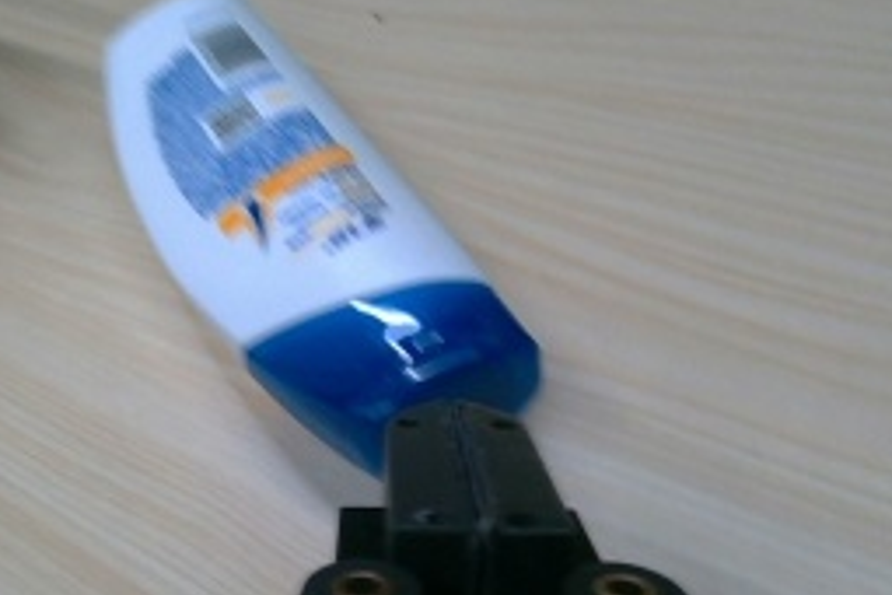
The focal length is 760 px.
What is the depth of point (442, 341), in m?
0.146
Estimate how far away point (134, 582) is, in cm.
16.1
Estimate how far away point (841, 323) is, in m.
0.173
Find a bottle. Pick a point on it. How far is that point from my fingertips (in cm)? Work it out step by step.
Where the fingertips would meet: at (433, 450), depth ≈ 11.2 cm
Bottle: at (320, 264), depth ≈ 15.8 cm
Ahead = object depth - fingertip depth = 15.8 - 11.2 = 4.6 cm
Right of the fingertips ≈ -2.0 cm
Down from the fingertips ≈ -3.6 cm
Total distance = √(ahead² + right² + down²) = √(4.6² + (-2.0)² + (-3.6)²) = 6.2 cm
